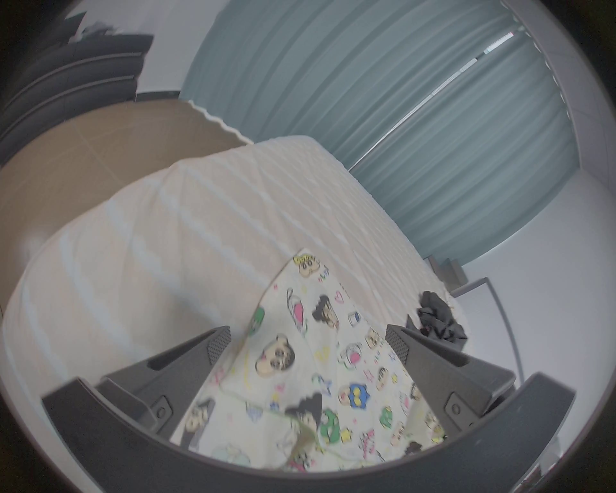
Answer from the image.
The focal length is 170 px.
1. What's the z-distance of the point at (344, 353) from the camera (inches)? Reply in plain English.
Its depth is about 8.9 inches.
2. Who's closer to the camera, the point at (258, 249) or the point at (267, 116)? Reply in plain English.
That would be the point at (258, 249).
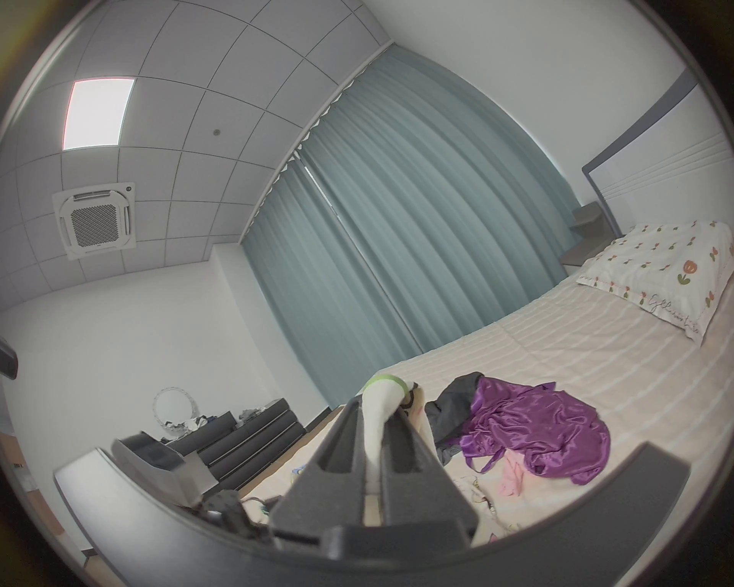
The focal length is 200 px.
3. What's the z-distance of the point at (214, 450) from the camera (inches)? Reply in plain English.
Its depth is about 51.4 inches.
4. Who's closer to the camera, the point at (199, 213) or the point at (465, 308)? Reply in plain English.
That would be the point at (465, 308).
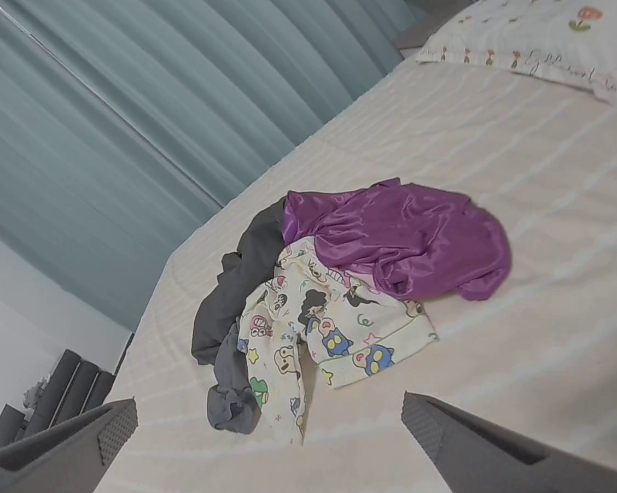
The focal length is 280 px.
5. What's the z-distance of the point at (132, 223) from the camera (inches)? Reply in plain English.
Its depth is about 65.2 inches.
6. Who's closer to the camera, the point at (276, 206) or the point at (195, 311)? Reply in plain English.
That would be the point at (276, 206).
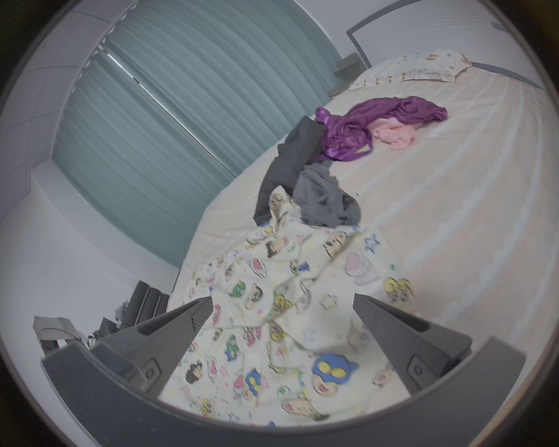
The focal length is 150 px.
7. What's the z-distance of the point at (189, 321) from the camera (inches)? Reply in plain English.
Its depth is about 2.5 inches.
8. Who's closer to the camera, the point at (154, 192) or the point at (205, 216)? Reply in plain English.
That would be the point at (205, 216).
